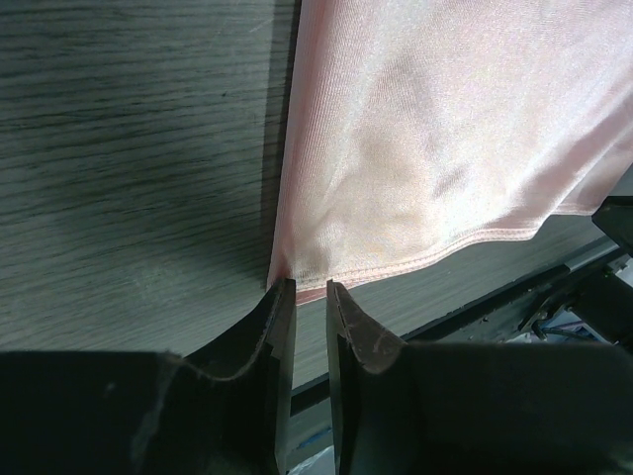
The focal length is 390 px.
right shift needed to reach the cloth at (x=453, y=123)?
Yep.

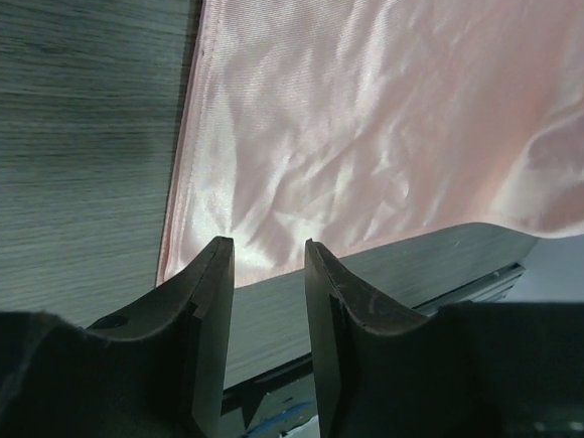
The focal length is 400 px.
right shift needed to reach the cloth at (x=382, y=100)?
Yep.

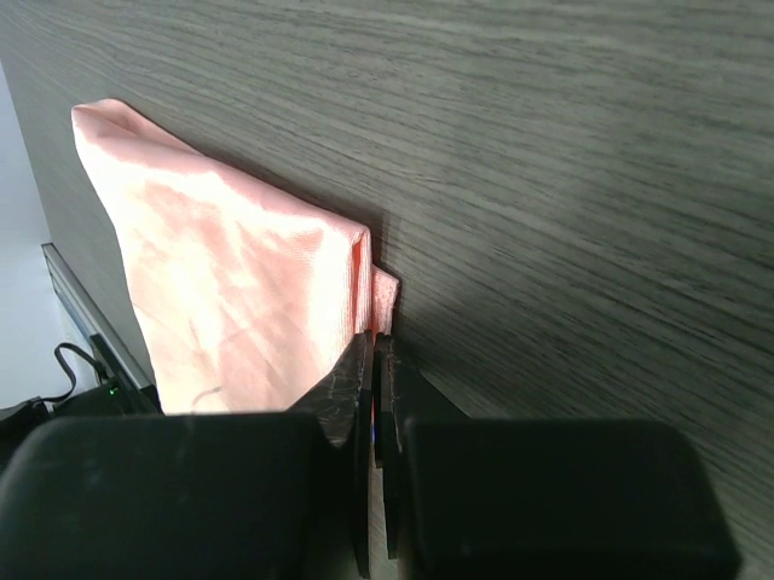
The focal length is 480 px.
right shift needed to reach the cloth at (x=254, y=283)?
Nope.

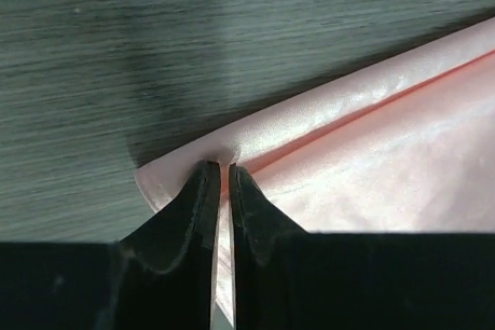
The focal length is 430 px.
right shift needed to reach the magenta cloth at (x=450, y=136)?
Yep.

